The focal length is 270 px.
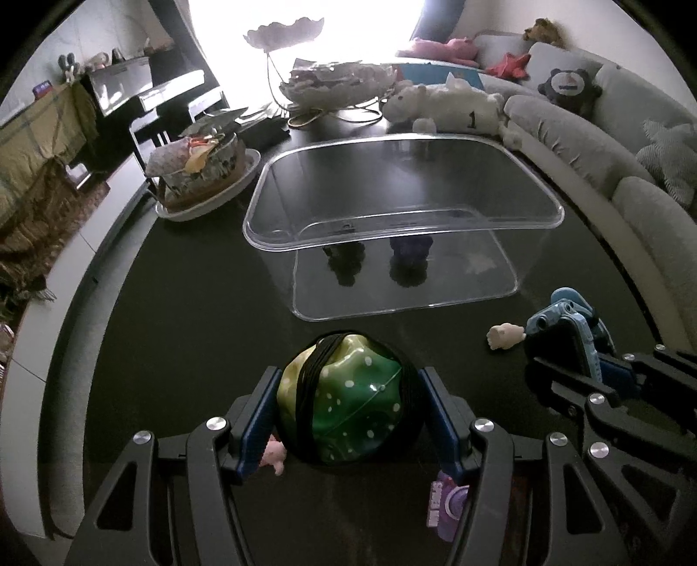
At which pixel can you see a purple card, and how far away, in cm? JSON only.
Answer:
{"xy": [447, 507], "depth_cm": 11.8}

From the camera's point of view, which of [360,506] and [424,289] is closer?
[360,506]

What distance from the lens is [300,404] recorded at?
0.087 metres

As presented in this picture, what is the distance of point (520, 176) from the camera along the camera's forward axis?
7.51 inches

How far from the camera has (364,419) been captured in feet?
0.267

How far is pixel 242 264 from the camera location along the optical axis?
0.279 metres

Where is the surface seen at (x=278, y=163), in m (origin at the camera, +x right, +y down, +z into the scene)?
(-0.068, -0.132, 0.226)

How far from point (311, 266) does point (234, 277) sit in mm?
87

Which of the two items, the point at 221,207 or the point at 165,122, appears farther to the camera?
the point at 165,122

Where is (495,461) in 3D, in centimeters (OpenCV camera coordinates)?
(4.1, 4.4, 5.7)

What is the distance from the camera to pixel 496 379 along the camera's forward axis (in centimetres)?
18.1

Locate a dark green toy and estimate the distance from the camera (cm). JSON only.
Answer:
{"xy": [344, 252], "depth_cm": 21.9}

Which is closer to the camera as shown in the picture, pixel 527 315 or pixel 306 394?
pixel 306 394

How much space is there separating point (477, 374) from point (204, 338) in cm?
24.2

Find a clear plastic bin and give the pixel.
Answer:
(405, 217)

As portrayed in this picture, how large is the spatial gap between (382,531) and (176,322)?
270 millimetres

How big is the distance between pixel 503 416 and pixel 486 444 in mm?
130

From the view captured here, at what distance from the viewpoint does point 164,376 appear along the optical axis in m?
0.210

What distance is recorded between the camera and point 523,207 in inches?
7.86

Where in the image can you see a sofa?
[588,143]

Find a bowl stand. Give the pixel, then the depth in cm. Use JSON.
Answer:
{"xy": [335, 86], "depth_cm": 40.6}

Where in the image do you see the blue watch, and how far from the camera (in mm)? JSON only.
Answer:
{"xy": [575, 333], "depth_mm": 87}

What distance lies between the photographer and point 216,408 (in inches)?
7.49
